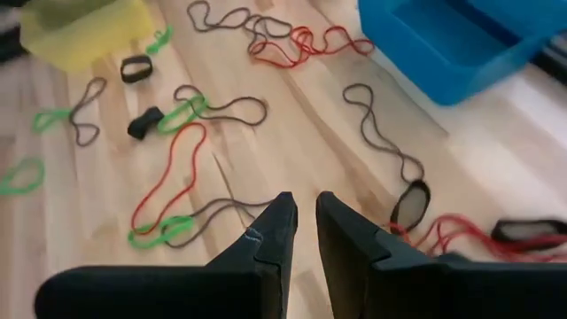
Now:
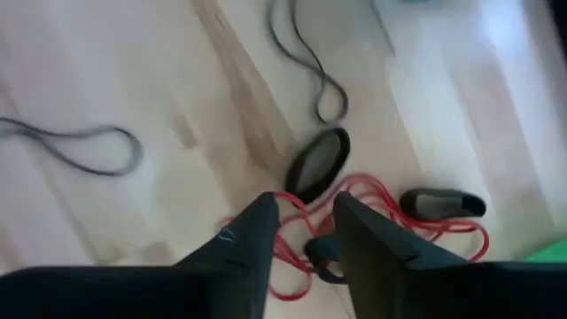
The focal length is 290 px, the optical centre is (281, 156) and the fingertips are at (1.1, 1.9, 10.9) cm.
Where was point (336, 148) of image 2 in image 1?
[422, 197]
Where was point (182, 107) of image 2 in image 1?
[317, 183]
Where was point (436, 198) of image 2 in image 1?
[521, 224]
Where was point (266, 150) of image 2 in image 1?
[372, 203]
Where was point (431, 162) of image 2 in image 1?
[509, 201]
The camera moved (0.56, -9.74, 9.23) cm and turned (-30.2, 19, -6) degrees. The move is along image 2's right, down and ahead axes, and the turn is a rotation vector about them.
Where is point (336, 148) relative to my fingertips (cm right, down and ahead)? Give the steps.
Match in image 1: (422, 197)
Lens distortion: small
Corrected for the turn = (422, 197) rotated by (30.2, -19, 6) degrees = (322, 50)
Disparity in y = 50 − 148 = -98 px
Pixels from centre = 50 − 156 = -106 px
Depth = (focal length × move down − pixels from centre × move ahead) / disparity = (290 × (-9.74) − (-106) × 9.23) / (-98) = (-2824.6 − (-978.38)) / (-98) = -1846.22 / (-98) = 18.8 cm
Right of the camera = (x − centre x) × depth / focal length = (336 − 281) × 18.8 / 290 = 3.6 cm
Down from the camera = (y − centre y) × depth / focal length = (148 − 156) × 18.8 / 290 = -0.5 cm
Offset = (right, down, depth) − fingertips = (3.6, -0.5, 18.8) − (1.1, 1.9, 10.9) = (2.5, -2.4, 7.9) cm
Between the fingers? no
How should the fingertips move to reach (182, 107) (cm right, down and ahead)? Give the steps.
Match in image 1: (317, 183)
Lens distortion: small
Corrected for the turn = (317, 183) rotated by (30.2, -19, 6) degrees = (222, 18)
Disparity in y = 18 − 107 = -89 px
Pixels from centre = 18 − 156 = -138 px
Depth = (focal length × move down − pixels from centre × move ahead) / disparity = (290 × (-9.74) − (-138) × 9.23) / (-89) = (-2824.6 − (-1273.74)) / (-89) = -1550.86 / (-89) = 17.4 cm
Right of the camera = (x − centre x) × depth / focal length = (182 − 281) × 17.4 / 290 = -5.9 cm
Down from the camera = (y − centre y) × depth / focal length = (107 − 156) × 17.4 / 290 = -2.9 cm
Offset = (right, down, depth) − fingertips = (-5.9, -2.9, 17.4) − (1.1, 1.9, 10.9) = (-7.0, -4.8, 6.5) cm
Between the fingers? no
